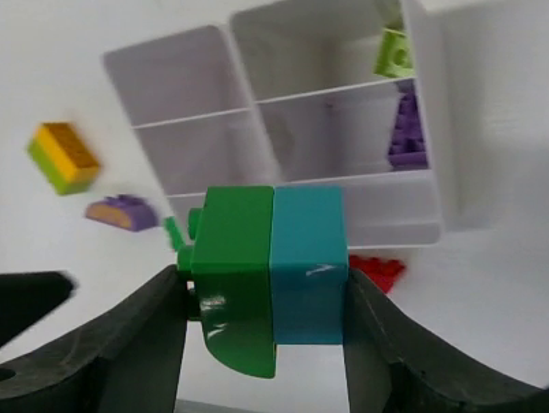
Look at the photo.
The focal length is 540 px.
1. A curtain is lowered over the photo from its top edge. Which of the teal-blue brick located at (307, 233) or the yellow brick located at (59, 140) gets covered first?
the yellow brick
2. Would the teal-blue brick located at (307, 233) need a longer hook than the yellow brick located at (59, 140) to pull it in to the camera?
no
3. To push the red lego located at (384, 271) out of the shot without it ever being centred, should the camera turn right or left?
left
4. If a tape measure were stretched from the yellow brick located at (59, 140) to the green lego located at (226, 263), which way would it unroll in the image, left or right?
right
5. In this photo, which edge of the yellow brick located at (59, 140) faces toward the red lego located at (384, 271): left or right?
right
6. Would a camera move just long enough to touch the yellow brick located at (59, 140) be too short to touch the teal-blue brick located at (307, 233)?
no
